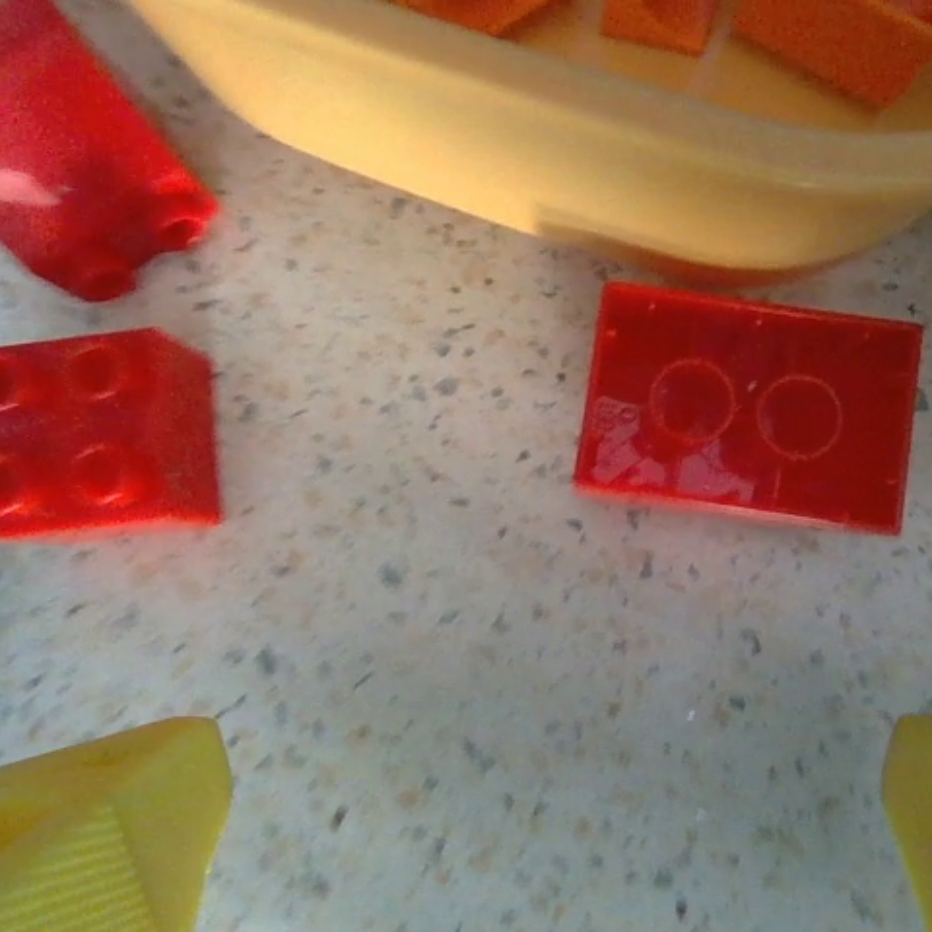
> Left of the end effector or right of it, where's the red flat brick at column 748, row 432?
For the red flat brick at column 748, row 432, it's right.
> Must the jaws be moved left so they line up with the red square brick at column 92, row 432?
yes
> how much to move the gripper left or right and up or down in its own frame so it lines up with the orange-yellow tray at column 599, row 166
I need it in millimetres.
You'd move 5 millimetres right and 66 millimetres up.
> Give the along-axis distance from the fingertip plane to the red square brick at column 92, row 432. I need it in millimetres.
Approx. 39 millimetres.
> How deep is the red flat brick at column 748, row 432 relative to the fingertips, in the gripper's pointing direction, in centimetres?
The red flat brick at column 748, row 432 is 3.5 centimetres ahead.
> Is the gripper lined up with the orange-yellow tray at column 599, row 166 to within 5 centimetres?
no
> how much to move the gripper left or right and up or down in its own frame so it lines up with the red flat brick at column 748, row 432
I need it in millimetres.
Move 29 millimetres right and 28 millimetres up.
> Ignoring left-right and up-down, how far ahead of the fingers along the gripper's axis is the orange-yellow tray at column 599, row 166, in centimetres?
2.3 centimetres along the approach axis.
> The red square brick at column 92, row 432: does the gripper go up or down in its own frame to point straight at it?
Shift up.
